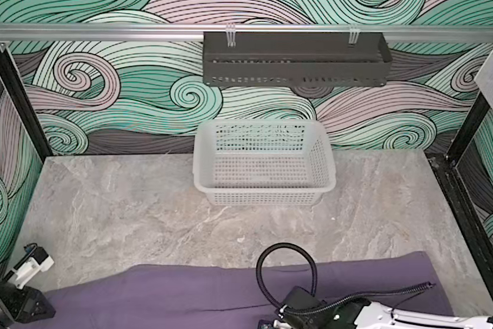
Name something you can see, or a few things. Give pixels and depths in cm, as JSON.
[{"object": "white perforated plastic basket", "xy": [235, 162], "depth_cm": 121.9}]
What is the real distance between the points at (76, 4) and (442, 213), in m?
1.027
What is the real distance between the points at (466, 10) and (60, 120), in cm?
104.4
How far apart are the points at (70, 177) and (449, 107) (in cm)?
105.8
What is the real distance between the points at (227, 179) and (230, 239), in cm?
19.1
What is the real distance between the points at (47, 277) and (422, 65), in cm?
103.4
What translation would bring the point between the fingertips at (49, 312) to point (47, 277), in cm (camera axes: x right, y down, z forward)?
-3.3, -6.3, 6.5
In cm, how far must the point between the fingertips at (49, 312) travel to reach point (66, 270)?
11.2
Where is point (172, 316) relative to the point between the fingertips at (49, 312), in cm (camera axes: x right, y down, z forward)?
26.2, 0.9, 0.0
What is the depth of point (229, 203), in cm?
110.8
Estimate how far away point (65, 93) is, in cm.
112.0
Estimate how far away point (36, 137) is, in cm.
119.4
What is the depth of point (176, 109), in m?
1.165
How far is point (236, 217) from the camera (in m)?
1.099
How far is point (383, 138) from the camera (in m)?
1.246
